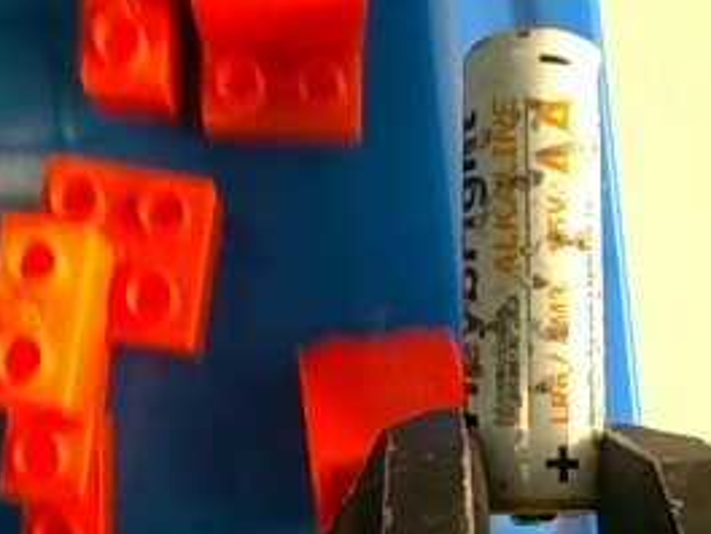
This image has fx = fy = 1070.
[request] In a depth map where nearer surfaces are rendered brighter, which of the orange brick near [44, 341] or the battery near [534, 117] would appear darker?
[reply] The orange brick
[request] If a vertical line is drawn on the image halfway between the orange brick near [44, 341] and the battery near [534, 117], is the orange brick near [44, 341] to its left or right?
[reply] Left
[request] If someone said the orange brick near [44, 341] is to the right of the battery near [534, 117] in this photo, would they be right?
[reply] No
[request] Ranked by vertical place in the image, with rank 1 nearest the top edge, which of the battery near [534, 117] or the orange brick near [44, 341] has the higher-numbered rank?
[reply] The orange brick
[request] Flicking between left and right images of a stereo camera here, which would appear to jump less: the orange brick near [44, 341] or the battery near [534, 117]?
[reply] The orange brick
